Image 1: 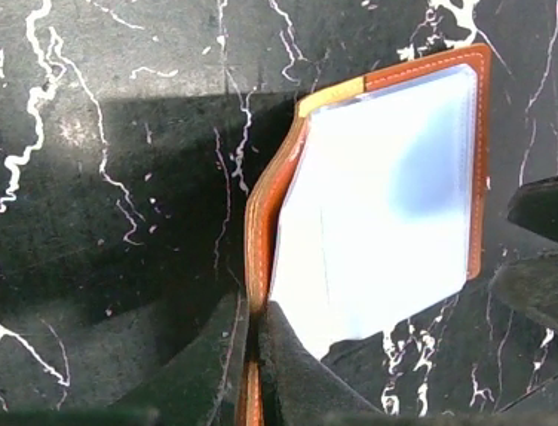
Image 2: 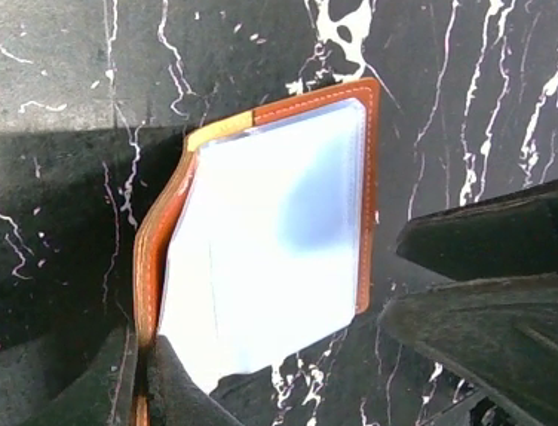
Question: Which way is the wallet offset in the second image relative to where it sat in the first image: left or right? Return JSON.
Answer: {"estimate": "left"}

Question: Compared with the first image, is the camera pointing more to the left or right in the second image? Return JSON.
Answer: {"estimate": "right"}

